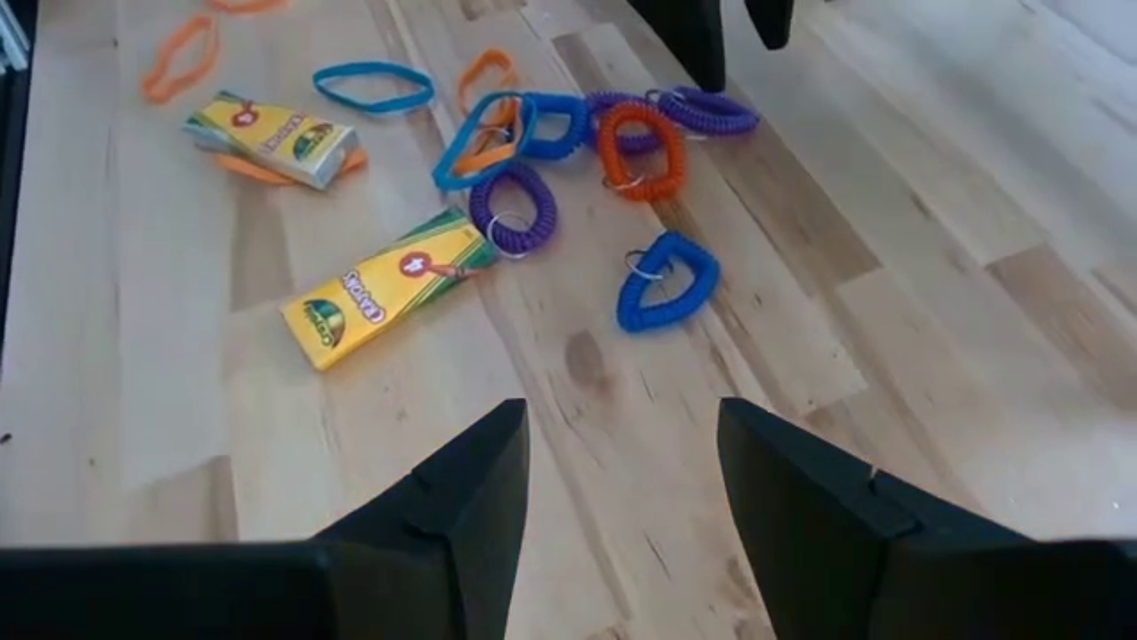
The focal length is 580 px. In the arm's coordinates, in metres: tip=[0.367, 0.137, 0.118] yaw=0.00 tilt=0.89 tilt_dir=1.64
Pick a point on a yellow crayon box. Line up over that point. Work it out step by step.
Yellow crayon box: at (338, 317)
Where the gripper would land: (639, 535)
Gap right in the picture ≈ -0.131 m
Gap up in the picture ≈ 0.091 m
Picture right, in the arm's axes = (cos(yaw), sin(yaw)) = (cos(0.00), sin(0.00)) = (1.000, 0.000)
Picture up, in the arm's axes = (-sin(yaw), cos(yaw)) = (0.000, 1.000)
Move = gap right × picture right + gap up × picture up = -0.131 × (1.000, 0.000) + 0.091 × (0.000, 1.000) = (-0.131, 0.091) m
Target = tip + move = (0.367, 0.137) + (-0.131, 0.091) = (0.236, 0.228) m
Length of the move = √((-0.131)² + 0.091²) = 0.160 m
Lined up before the move (within 0.02 m)? 0.160 ≥ 0.02, so no
